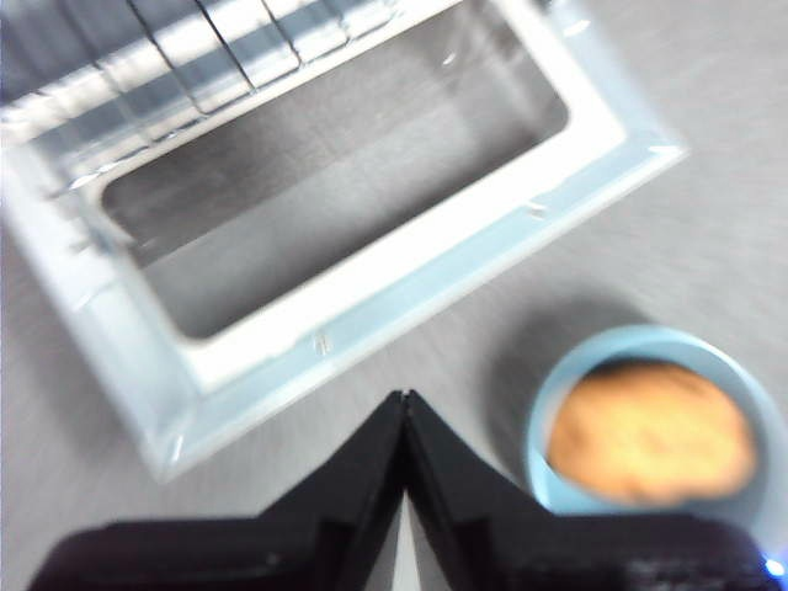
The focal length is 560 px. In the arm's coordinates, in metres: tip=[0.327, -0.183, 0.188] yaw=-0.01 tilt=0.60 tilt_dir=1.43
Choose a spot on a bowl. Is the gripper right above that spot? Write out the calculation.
Bowl: pixel (542, 420)
Where the gripper would land: (376, 431)
Offset right in the picture ≈ 0.079 m
Offset up in the picture ≈ 0.004 m
Picture right, in the arm's axes = (cos(yaw), sin(yaw)) = (cos(-0.01), sin(-0.01)) = (1.000, -0.010)
Picture up, in the arm's axes = (-sin(yaw), cos(yaw)) = (0.010, 1.000)
Move = offset right × picture right + offset up × picture up = 0.079 × (1.000, -0.010) + 0.004 × (0.010, 1.000) = (0.079, 0.003) m
Target = tip + move = (0.327, -0.183) + (0.079, 0.003) = (0.406, -0.180) m
Distance to move = √(0.079² + 0.003²) = 0.079 m
Lined up (within 0.02 m)? 0.079 ≥ 0.02, so no
